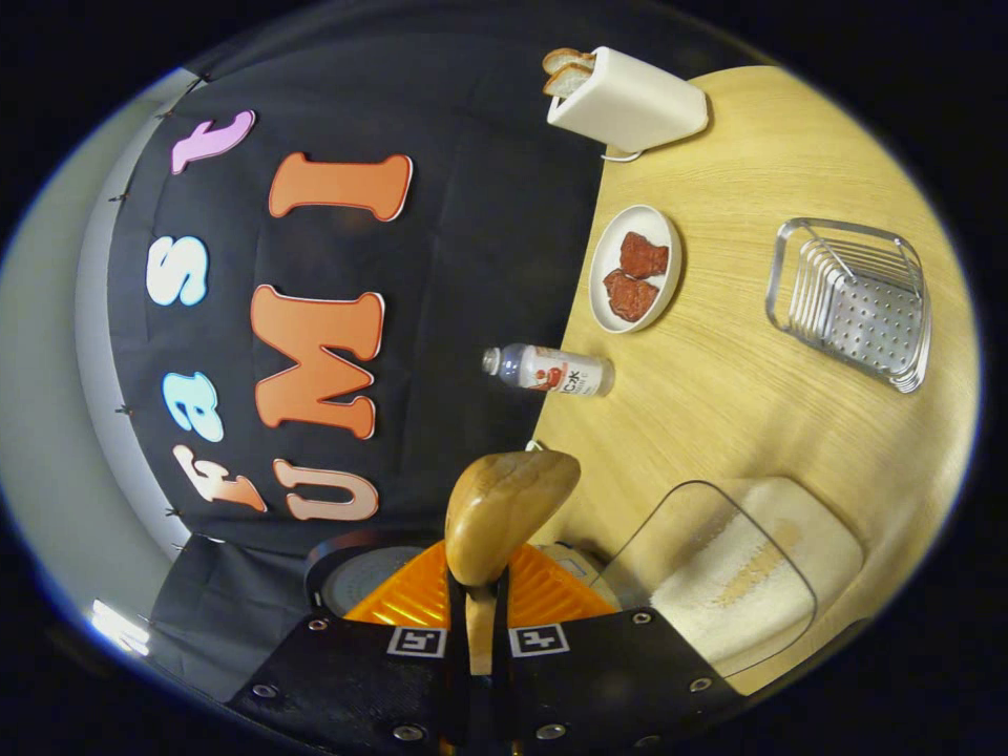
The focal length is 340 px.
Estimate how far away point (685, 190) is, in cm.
28.3
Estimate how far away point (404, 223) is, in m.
0.547
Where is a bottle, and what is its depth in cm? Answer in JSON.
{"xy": [550, 370], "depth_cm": 42.9}
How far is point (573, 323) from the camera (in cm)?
62.0
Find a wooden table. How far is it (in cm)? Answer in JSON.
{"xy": [744, 420], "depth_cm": 22.1}
